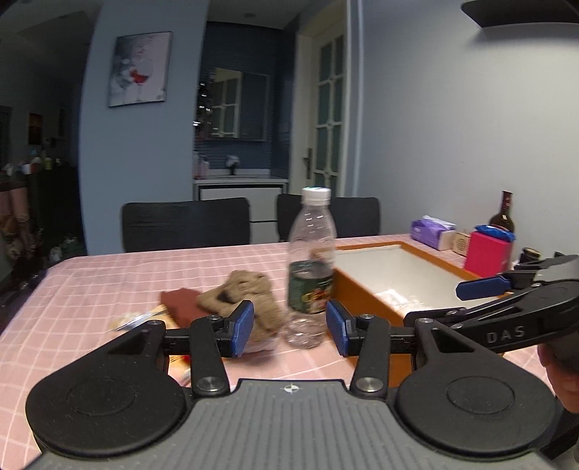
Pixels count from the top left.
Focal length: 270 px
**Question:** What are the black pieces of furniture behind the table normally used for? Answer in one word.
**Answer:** sitting

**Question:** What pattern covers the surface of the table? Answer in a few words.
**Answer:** a grid of small tiles

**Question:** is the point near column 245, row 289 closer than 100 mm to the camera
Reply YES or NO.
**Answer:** NO

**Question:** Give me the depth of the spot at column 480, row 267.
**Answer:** It's about 619 mm away.

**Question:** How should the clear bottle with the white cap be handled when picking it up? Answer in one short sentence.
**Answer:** Grip it gently around its body and keep it upright so the plastic isn't crushed.

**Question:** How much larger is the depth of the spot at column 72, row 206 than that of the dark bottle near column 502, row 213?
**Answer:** The spot at column 72, row 206 is 1938 mm farther back.

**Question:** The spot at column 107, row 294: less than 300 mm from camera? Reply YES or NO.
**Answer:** NO

